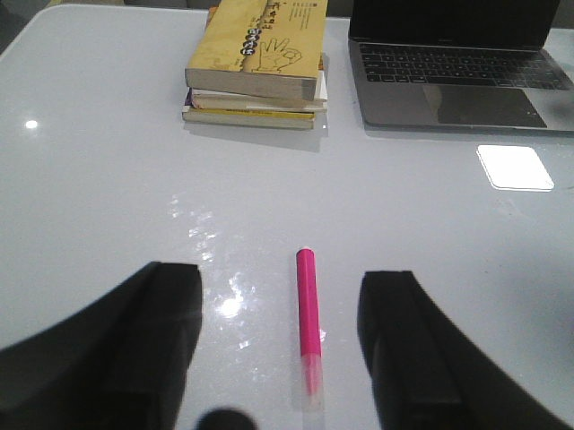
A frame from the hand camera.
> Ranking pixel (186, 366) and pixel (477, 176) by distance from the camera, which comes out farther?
pixel (477, 176)
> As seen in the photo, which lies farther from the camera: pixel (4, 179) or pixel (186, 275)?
pixel (4, 179)
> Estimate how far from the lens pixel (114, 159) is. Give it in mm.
467
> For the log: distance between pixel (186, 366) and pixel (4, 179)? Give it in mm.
432
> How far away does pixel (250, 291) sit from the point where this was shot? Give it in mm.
365
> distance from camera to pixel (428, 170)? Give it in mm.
481
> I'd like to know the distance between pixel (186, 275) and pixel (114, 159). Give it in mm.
397
